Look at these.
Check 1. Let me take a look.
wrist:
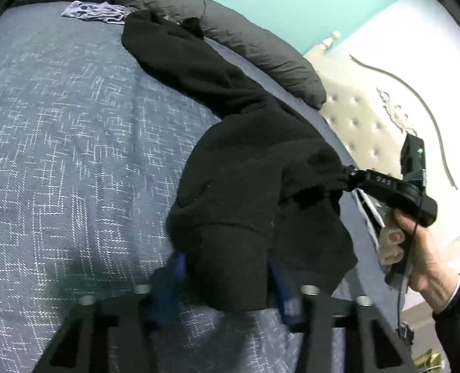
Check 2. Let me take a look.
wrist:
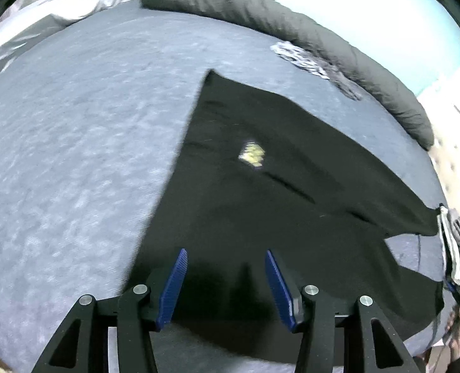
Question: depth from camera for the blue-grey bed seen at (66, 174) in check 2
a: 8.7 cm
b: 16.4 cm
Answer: b: 16.4 cm

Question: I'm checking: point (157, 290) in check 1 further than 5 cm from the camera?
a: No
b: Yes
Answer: b: Yes

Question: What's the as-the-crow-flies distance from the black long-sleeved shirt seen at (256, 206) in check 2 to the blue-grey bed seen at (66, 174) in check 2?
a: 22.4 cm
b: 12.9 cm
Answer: a: 22.4 cm

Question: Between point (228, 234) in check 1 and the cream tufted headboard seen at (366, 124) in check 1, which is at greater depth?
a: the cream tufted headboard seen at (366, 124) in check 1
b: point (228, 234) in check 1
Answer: a: the cream tufted headboard seen at (366, 124) in check 1

